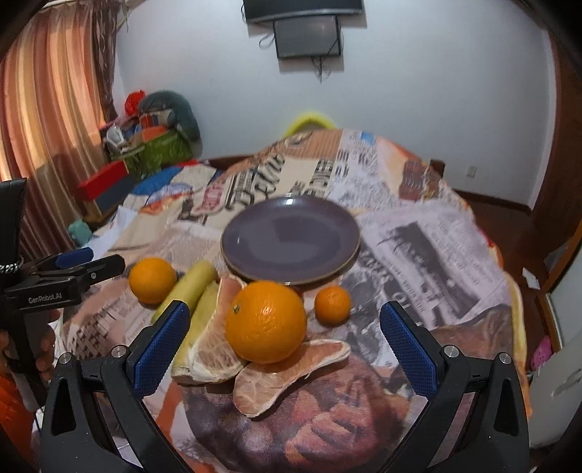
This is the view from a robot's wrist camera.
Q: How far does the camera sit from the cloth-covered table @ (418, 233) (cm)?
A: The z-distance from the camera to the cloth-covered table @ (418, 233) is 31 cm.
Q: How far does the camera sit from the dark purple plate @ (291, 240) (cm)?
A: The z-distance from the camera to the dark purple plate @ (291, 240) is 32 cm.
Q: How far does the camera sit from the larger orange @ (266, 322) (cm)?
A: The z-distance from the camera to the larger orange @ (266, 322) is 14 cm.
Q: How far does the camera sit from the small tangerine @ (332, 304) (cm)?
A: The z-distance from the camera to the small tangerine @ (332, 304) is 20 cm.
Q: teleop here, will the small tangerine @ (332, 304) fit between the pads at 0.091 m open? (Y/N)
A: Y
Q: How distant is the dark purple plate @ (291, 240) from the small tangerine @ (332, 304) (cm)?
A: The dark purple plate @ (291, 240) lies at a distance from the small tangerine @ (332, 304) of about 14 cm.
